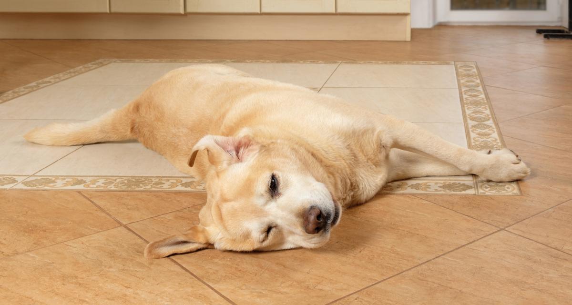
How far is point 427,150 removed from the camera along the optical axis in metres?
2.00

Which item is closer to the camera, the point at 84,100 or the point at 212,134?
the point at 212,134

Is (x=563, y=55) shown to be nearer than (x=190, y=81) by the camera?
No

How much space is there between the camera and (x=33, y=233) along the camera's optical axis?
192cm

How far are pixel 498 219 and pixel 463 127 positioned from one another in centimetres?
100

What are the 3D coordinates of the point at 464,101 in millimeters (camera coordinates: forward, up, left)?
(3199, 280, -977)

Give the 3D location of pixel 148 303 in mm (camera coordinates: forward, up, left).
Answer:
(1493, -387, 351)

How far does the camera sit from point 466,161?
2.01m

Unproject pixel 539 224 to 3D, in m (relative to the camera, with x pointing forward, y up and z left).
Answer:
(1.76, -0.22, -0.77)

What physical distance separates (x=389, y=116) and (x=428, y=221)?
41 cm

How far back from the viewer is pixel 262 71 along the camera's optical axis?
4.28m

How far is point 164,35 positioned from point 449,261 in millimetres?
5013

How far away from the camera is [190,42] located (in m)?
5.86

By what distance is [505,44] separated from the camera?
16.5ft

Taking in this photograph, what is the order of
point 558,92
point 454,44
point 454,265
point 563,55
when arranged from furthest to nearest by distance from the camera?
1. point 454,44
2. point 563,55
3. point 558,92
4. point 454,265

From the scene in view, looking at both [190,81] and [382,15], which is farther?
[382,15]

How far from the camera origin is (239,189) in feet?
5.24

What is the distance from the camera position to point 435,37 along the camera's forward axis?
5.54 m

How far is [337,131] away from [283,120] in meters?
0.18

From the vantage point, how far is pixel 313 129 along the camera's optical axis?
1.88m

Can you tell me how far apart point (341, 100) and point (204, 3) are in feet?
12.9

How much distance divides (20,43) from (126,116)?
3.95 m

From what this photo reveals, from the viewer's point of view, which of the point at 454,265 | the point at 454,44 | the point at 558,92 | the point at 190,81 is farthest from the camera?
the point at 454,44
